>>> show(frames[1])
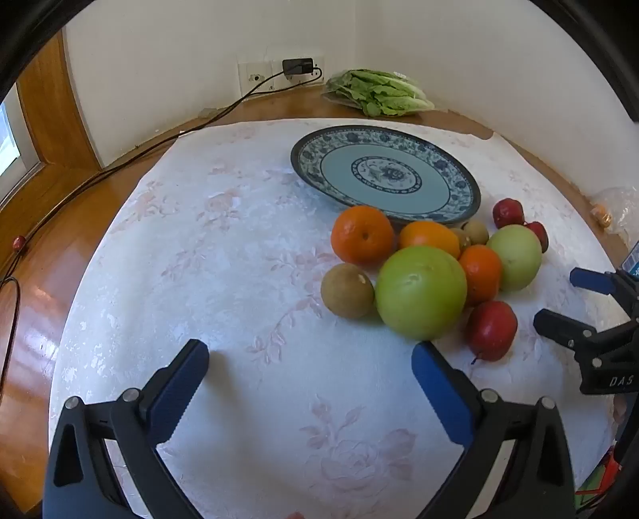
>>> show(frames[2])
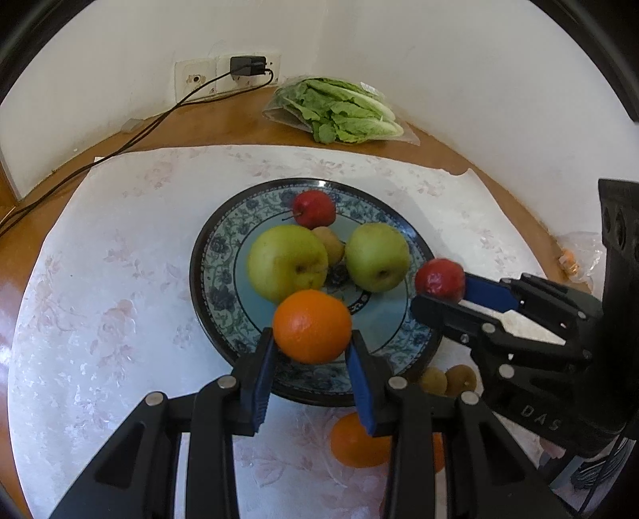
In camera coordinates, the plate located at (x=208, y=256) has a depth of 6 inches.
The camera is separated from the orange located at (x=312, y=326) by 4 inches.
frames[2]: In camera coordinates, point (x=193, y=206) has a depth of 7 inches.
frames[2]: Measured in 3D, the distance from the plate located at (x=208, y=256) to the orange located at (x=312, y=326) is 3 inches.
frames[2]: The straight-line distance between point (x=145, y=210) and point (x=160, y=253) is 2 inches.
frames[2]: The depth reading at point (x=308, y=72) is 21 inches.
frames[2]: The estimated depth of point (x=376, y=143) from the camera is 14 inches.
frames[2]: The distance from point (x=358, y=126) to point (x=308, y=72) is 16 inches.
